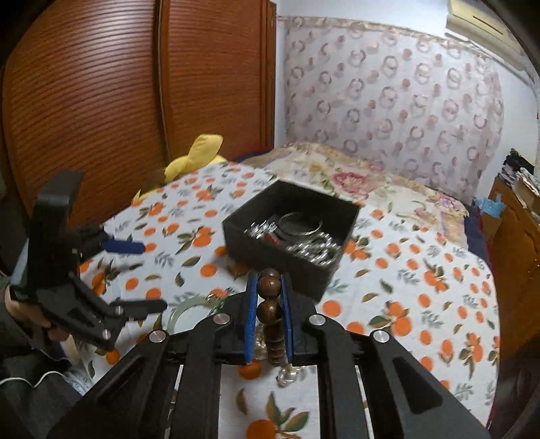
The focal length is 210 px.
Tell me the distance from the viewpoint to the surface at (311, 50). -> Around 58.9 inches
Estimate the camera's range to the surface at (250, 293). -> Around 3.8 inches
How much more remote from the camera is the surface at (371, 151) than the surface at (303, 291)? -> Around 61.6 inches
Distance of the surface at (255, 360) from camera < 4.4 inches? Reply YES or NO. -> NO
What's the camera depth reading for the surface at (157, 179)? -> Around 21.8 inches
